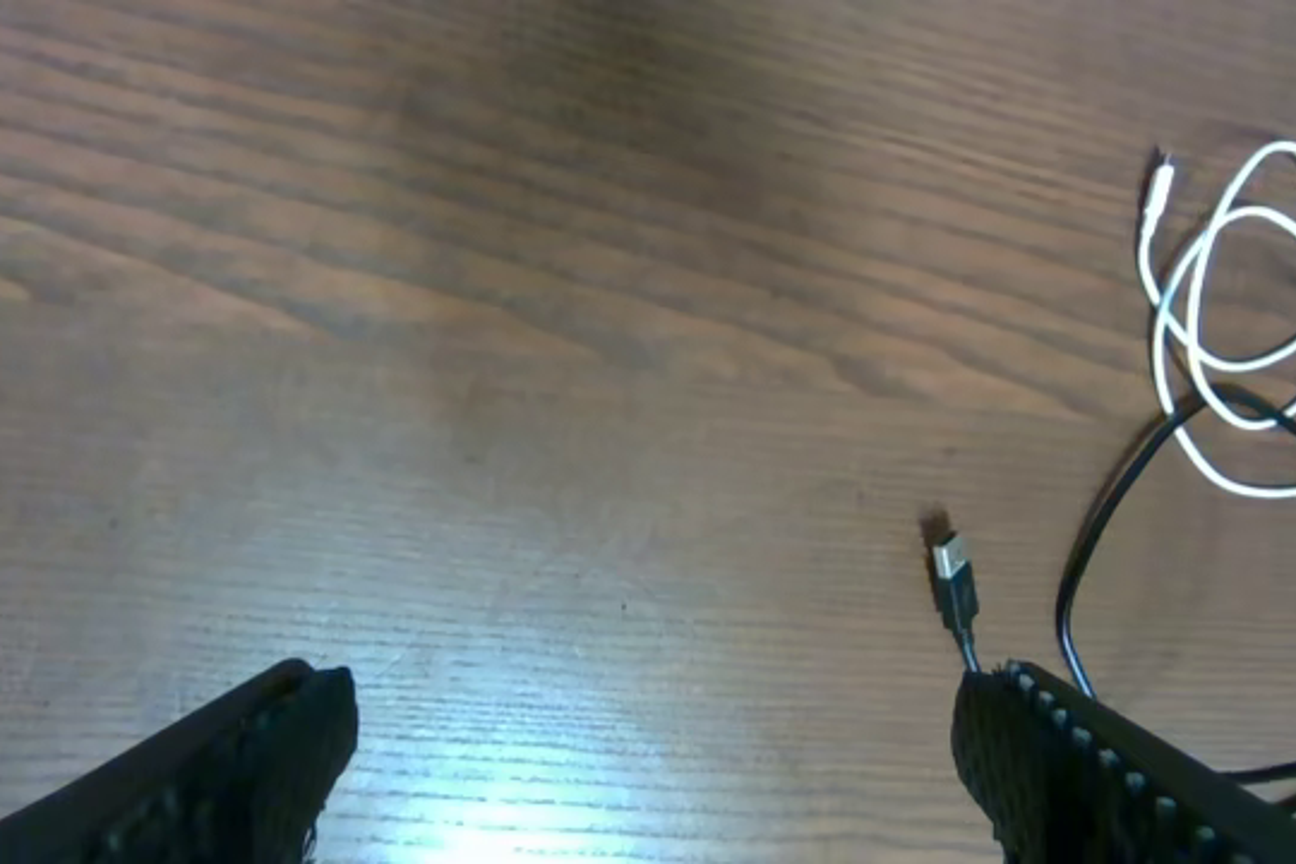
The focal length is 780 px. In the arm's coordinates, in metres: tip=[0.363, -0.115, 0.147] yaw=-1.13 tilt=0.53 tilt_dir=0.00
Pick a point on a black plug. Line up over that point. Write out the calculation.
Black plug: at (951, 579)
Spot straight below the gripper: (535, 547)
Offset right in the image: about 0.145 m
Offset up in the image: about -0.013 m
Image right, in the arm's axes = (cos(yaw), sin(yaw)) = (cos(-1.13), sin(-1.13)) = (0.427, -0.904)
Image up, in the arm's axes = (-sin(yaw), cos(yaw)) = (0.904, 0.427)
Move = offset right * image right + offset up * image up = 0.145 * (0.427, -0.904) + (-0.013) * (0.904, 0.427) = (0.050, -0.137) m
Target = tip + move = (0.363, -0.115) + (0.050, -0.137) = (0.413, -0.252) m
Length of the move = sqrt(0.050^2 + (-0.137)^2) = 0.146 m
Lined up to begin with (within 0.02 m)? 0.146 >= 0.02, so no
